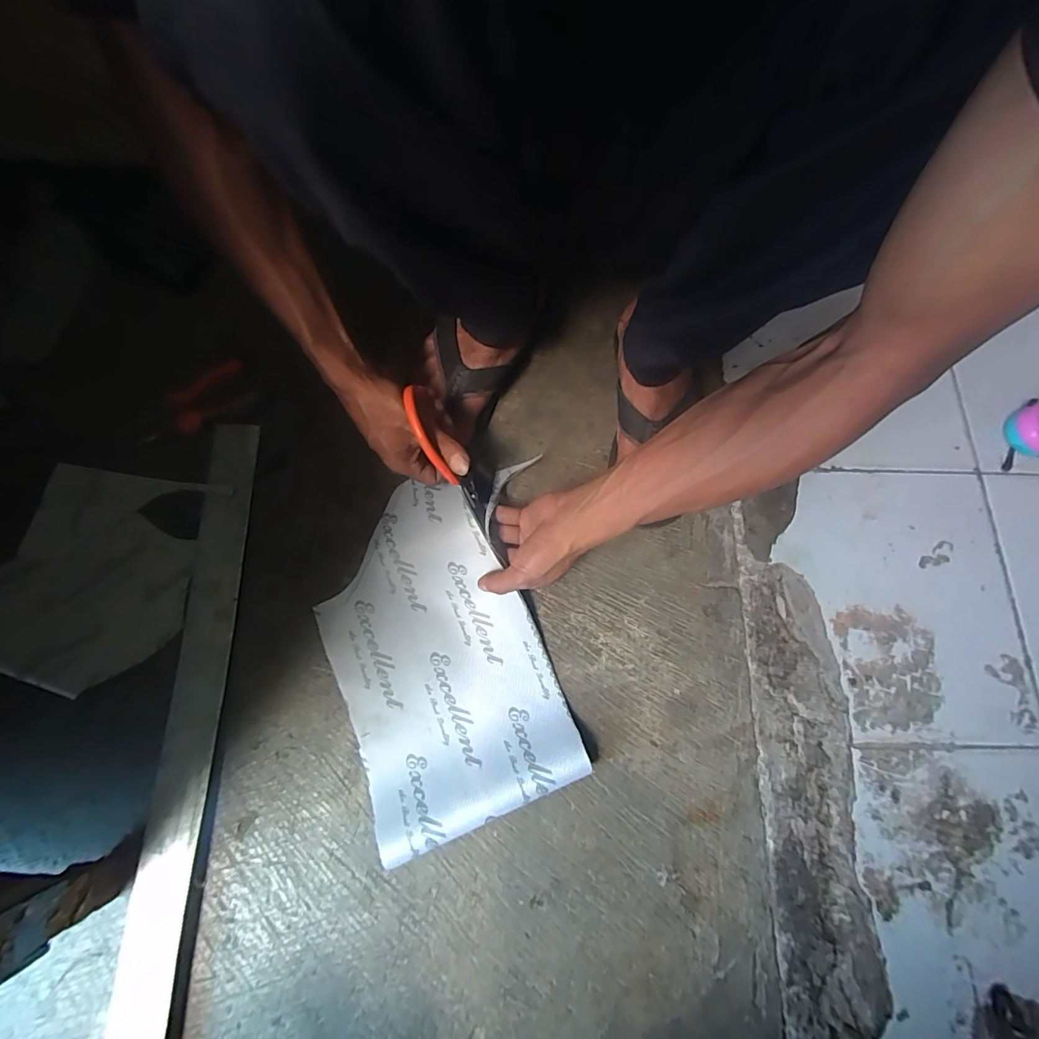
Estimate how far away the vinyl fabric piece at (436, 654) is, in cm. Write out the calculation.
Edge pixels: (397, 487), (522, 806)
Real span ≈ 34.7 cm
Span in pixels = √((522 - 397)² + (806 - 487)²) = 343 px
Focal length ≈ 460 px
Depth = focal length · real span / span in pixels = 460 · 34.7 / 343 = 46.5 cm
